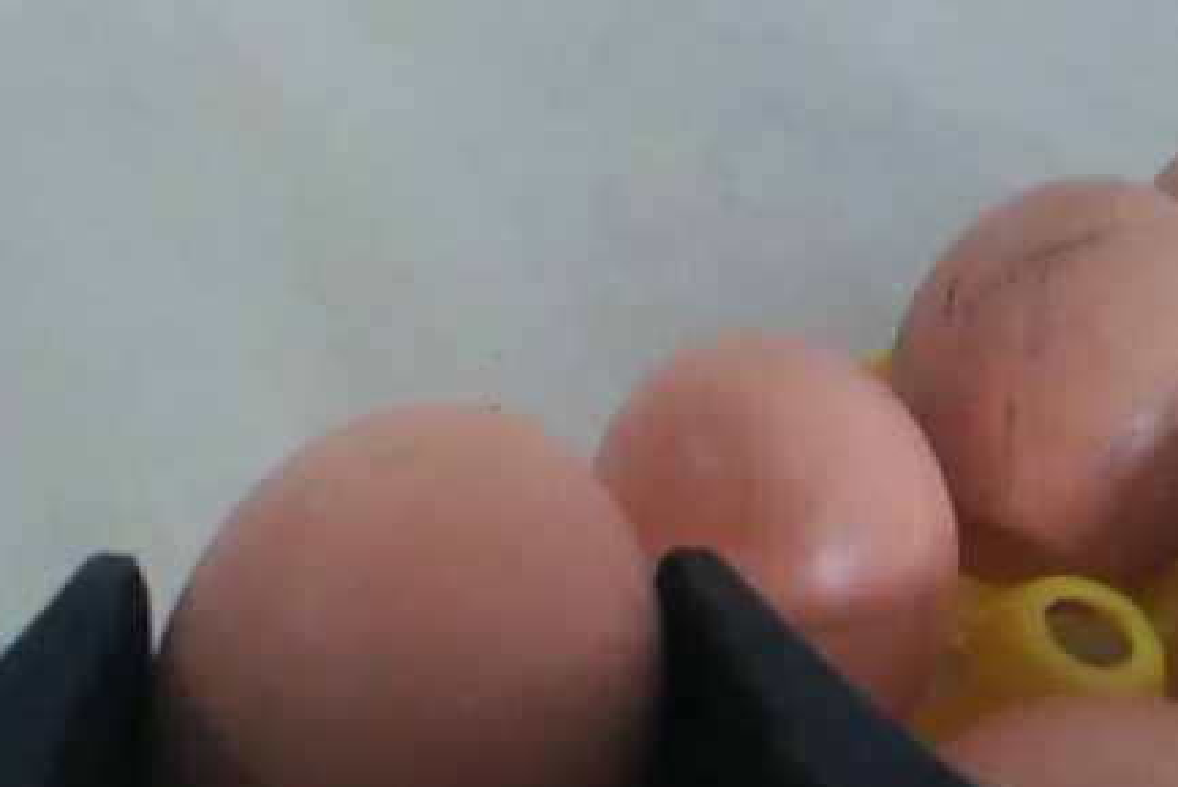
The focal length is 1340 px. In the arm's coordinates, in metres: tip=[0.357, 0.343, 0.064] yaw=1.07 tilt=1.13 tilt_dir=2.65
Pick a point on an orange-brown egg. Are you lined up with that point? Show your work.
Orange-brown egg: at (395, 785)
Going straight down, the gripper lands at: (402, 649)
Gap right in the image ≈ -0.001 m
Gap up in the image ≈ -0.023 m
Image right, in the arm's axes = (cos(yaw), sin(yaw)) = (cos(1.07), sin(1.07)) = (0.480, 0.877)
Image up, in the arm's axes = (-sin(yaw), cos(yaw)) = (-0.877, 0.480)
Move = gap right * image right + gap up * image up = -0.001 * (0.480, 0.877) + (-0.023) * (-0.877, 0.480) = (0.020, -0.012) m
Goal = tip + move = (0.357, 0.343) + (0.020, -0.012) = (0.377, 0.331) m
Length of the move = sqrt(0.020^2 + (-0.012)^2) = 0.023 m
Lined up (within 0.02 m)? 0.023 >= 0.02, so no
